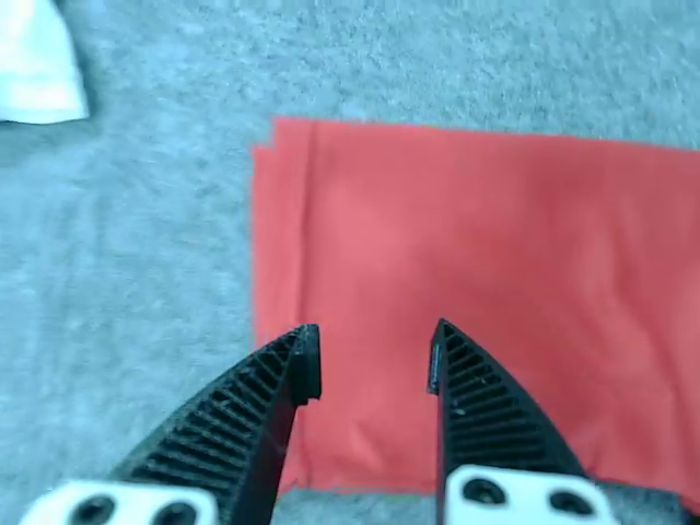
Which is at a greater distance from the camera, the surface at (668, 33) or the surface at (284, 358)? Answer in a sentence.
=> In this photo, of the surface at (668, 33) and the surface at (284, 358), the more distant one is the surface at (668, 33).
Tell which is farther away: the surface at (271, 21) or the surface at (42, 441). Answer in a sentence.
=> Of the surface at (271, 21) and the surface at (42, 441), the camera is farther from the surface at (271, 21).
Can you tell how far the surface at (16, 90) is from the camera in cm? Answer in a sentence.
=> The surface at (16, 90) has a depth from the camera of 20.1 cm.
